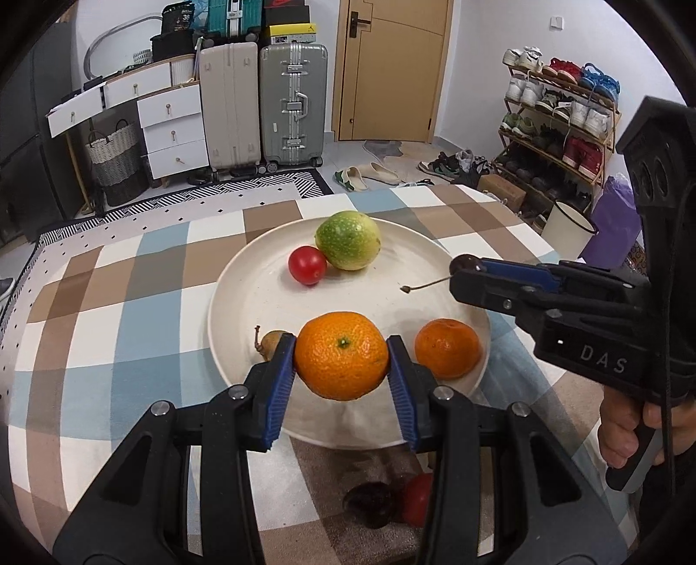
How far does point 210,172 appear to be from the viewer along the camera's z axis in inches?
58.48

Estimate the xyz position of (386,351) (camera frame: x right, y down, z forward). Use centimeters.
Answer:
(2.0, 3.4, 11.1)

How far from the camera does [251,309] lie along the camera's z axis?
0.715 feet

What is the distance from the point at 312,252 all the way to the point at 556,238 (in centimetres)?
132.9

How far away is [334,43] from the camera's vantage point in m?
1.657

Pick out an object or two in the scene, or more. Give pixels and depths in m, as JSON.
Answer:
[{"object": "mandarin", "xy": [342, 354], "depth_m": 0.104}, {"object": "white plate", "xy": [261, 300], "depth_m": 0.227}]

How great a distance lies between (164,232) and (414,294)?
317 mm

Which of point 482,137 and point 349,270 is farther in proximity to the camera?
point 482,137

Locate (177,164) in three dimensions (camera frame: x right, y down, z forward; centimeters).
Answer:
(-101.0, -67.2, 133.7)

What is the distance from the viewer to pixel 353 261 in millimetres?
238

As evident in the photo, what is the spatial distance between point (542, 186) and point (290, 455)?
5.865ft

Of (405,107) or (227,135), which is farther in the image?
(405,107)

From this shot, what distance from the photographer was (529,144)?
48.41 inches

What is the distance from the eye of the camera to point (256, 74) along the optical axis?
116.7cm

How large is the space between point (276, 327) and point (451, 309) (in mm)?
154

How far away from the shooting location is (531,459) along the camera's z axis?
1.67 inches

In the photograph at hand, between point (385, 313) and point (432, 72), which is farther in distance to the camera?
point (432, 72)

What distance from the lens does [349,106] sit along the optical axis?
214.7 centimetres
